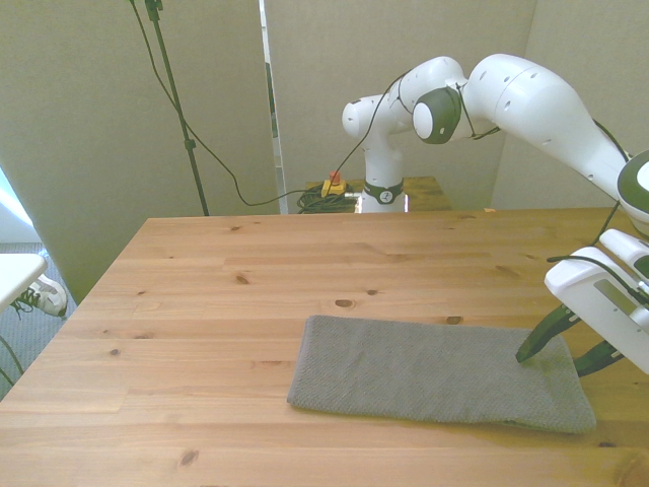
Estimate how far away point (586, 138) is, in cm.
62.5
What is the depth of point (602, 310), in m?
0.48
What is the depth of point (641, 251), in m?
0.43
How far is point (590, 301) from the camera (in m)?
0.48
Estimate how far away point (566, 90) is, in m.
0.60
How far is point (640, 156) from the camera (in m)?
0.49
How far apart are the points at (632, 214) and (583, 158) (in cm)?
16.5
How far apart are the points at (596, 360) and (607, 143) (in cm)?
34.0
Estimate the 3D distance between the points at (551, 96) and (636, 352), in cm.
37.8
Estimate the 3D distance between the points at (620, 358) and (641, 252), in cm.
16.4
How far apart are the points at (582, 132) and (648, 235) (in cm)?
18.4
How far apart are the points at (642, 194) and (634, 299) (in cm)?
12.7
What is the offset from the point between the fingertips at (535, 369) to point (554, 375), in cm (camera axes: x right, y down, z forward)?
3.1, 1.1, 0.9
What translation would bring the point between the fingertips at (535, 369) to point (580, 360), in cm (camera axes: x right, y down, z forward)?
5.6, -1.5, -0.9
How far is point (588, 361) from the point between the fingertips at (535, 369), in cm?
6.5
